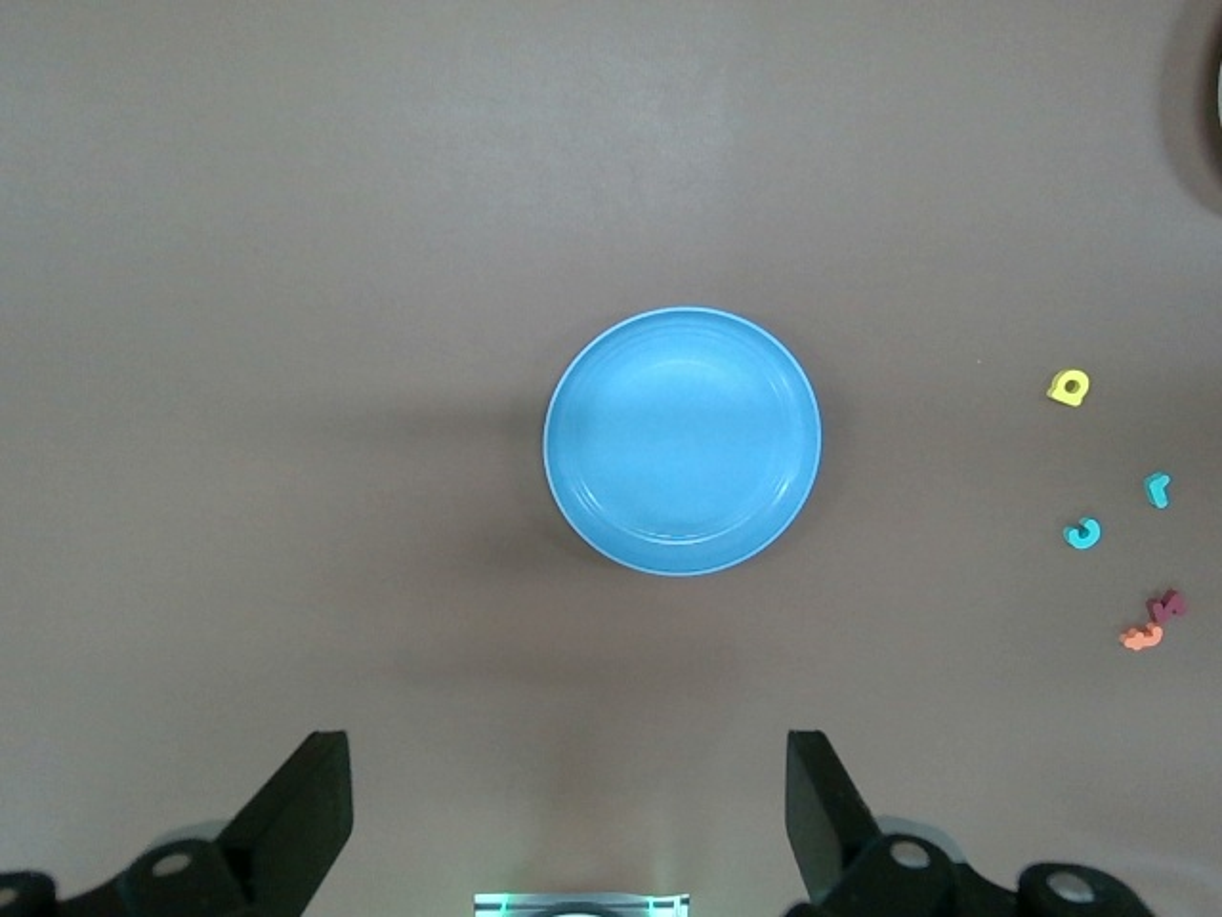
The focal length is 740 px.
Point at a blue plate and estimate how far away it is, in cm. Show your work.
Position in the image: (680, 430)
Edge pixels: (545, 440), (820, 440)
Span in the image = 820 − 545 = 275 px
True span ≈ 19.7 cm
Depth = focal length × true span / span in the image = 740 × 19.7 / 275 = 53.0 cm
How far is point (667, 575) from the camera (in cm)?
55.8
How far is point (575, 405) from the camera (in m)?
0.529
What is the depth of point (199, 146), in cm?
48.4
